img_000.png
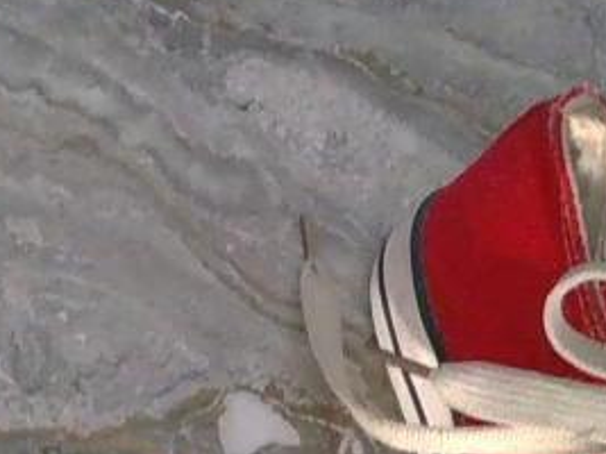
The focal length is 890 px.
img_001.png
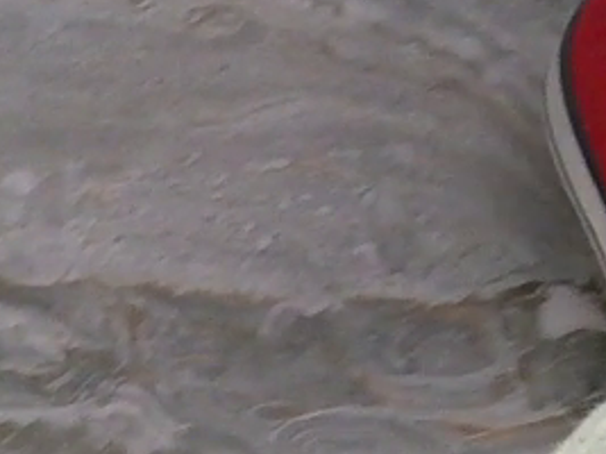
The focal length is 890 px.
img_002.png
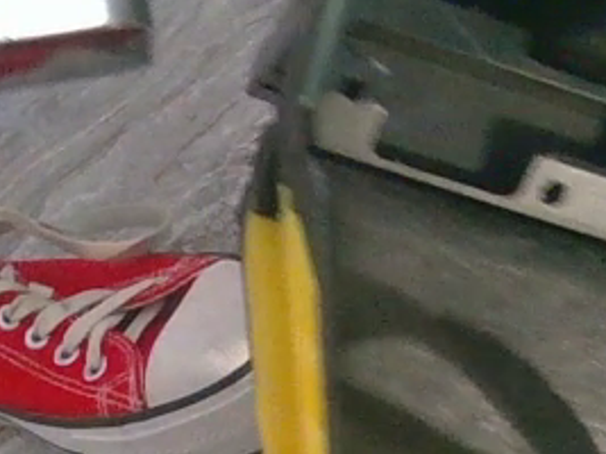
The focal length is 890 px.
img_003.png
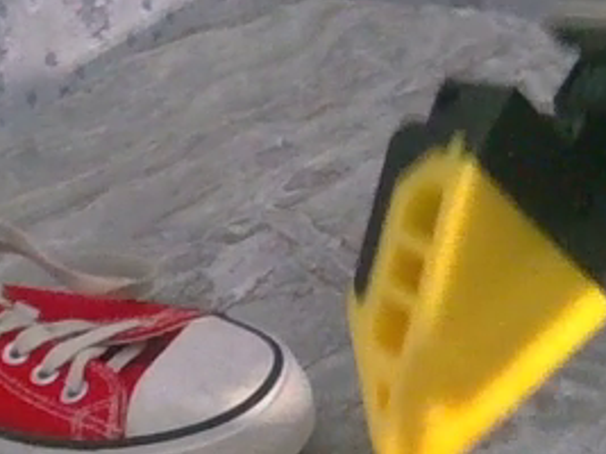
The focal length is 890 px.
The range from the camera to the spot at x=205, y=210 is 46.8 cm.
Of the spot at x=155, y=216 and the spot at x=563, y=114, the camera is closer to the spot at x=563, y=114.
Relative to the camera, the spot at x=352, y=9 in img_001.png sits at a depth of 33.5 cm.
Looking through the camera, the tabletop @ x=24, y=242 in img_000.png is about 22.1 cm away.
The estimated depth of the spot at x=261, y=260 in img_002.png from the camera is 14.6 cm.
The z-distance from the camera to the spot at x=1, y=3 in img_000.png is 26.4 cm.
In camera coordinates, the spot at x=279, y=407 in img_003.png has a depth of 28.1 cm.
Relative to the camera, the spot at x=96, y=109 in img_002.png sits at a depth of 51.7 cm.
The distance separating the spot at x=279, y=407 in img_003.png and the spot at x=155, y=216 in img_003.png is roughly 20.9 cm.
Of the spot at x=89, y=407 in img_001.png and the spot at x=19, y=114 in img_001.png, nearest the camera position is the spot at x=89, y=407 in img_001.png.
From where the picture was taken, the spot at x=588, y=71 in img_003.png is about 18.2 cm away.
